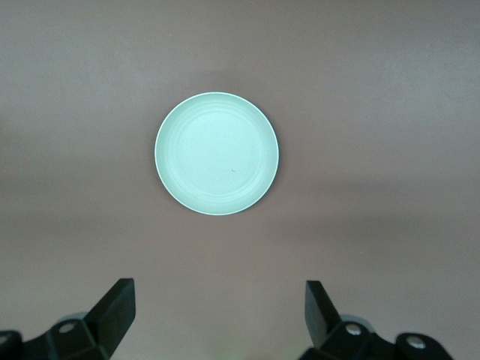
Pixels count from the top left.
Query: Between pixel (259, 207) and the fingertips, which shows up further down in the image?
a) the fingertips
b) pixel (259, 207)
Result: a
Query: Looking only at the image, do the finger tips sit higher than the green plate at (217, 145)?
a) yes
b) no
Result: b
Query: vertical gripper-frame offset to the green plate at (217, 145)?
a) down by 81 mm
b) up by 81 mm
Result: b
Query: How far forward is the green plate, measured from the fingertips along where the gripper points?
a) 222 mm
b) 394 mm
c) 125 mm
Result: b
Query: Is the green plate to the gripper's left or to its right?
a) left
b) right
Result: a
